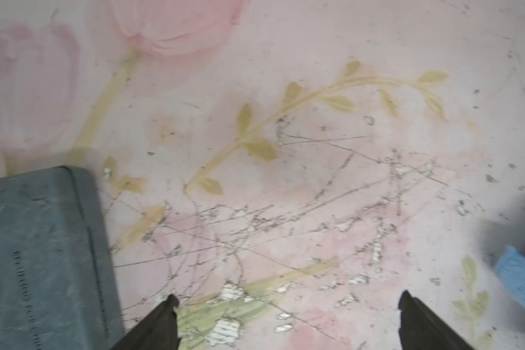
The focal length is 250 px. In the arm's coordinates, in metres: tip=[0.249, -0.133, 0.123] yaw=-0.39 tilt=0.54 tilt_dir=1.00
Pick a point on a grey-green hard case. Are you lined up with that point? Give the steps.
Grey-green hard case: at (38, 284)
Going straight down, the gripper lands at: (276, 247)
Gap right in the image ≈ -0.156 m
Gap up in the image ≈ -0.011 m
Image right, in the arm's axes = (cos(yaw), sin(yaw)) = (cos(-0.39), sin(-0.39)) = (0.925, -0.380)
Image up, in the arm's axes = (-sin(yaw), cos(yaw)) = (0.380, 0.925)
Move = gap right × image right + gap up × image up = -0.156 × (0.925, -0.380) + (-0.011) × (0.380, 0.925) = (-0.148, 0.049) m
Goal = tip + move = (0.249, -0.133) + (-0.148, 0.049) = (0.101, -0.084) m
Length of the move = √((-0.148)² + 0.049²) = 0.156 m
Lined up (within 0.02 m)? 0.156 ≥ 0.02, so no
